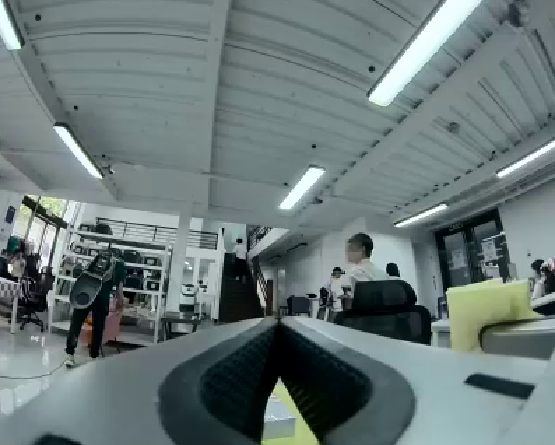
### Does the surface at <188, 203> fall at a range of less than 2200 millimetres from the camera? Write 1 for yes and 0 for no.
0

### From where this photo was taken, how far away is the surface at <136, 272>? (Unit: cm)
325.3 centimetres

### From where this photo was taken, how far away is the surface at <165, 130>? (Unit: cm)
222.4 centimetres

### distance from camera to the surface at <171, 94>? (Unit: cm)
174.6 centimetres

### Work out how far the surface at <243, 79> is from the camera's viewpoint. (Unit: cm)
163.9 centimetres

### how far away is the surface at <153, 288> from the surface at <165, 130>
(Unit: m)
2.544 metres

